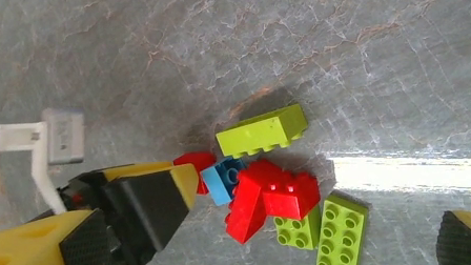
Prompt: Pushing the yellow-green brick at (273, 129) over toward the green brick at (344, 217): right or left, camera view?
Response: right

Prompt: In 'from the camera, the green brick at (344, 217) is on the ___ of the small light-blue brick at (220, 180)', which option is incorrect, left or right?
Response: left

